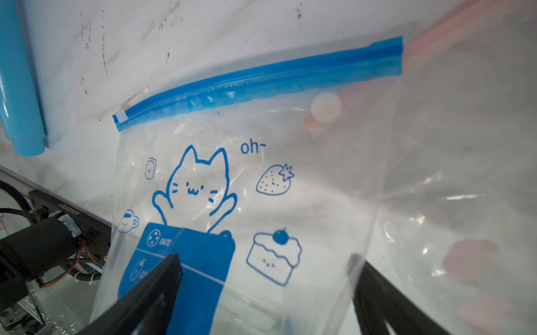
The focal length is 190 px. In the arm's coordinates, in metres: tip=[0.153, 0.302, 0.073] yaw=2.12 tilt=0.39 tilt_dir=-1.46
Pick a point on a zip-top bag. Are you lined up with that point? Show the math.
Zip-top bag: at (261, 188)
Spot straight below the gripper: (285, 217)
Offset right in the picture ≈ -0.019 m
Offset up in the picture ≈ 0.017 m
Picture right, in the arm's axes = (cos(yaw), sin(yaw)) = (cos(2.12), sin(2.12)) = (-0.522, 0.853)
Picture up, in the arm's axes = (-sin(yaw), cos(yaw)) = (-0.853, -0.522)
Move = offset right × picture right + offset up × picture up = -0.019 × (-0.522, 0.853) + 0.017 × (-0.853, -0.522) = (-0.005, -0.025) m
Goal = tip + move = (0.153, 0.302) + (-0.005, -0.025) = (0.148, 0.277) m
Length of the move = √((-0.005)² + (-0.025)²) = 0.025 m
Lined up (within 0.02 m)? 0.025 ≥ 0.02, so no
